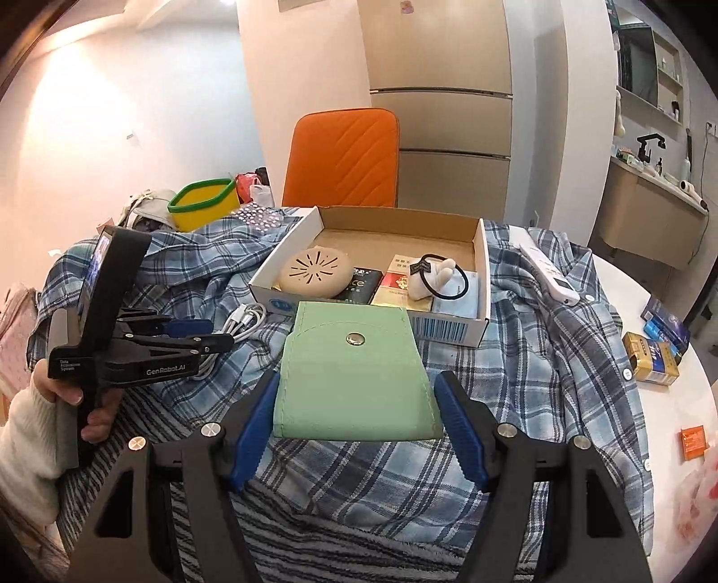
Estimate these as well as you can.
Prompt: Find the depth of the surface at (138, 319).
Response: Close to 191 mm.

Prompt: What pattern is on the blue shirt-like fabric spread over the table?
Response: The fabric has a plaid pattern of crossing light and dark lines.

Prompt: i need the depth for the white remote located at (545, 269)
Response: Maybe 262 mm.

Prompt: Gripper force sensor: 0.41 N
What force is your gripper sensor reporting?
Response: Your gripper force sensor is reporting 0.41 N.

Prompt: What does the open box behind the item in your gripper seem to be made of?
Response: The open box seems to be made of cardboard.

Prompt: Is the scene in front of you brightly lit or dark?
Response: The scene is brightly lit, with an especially bright patch on the wall at the left.

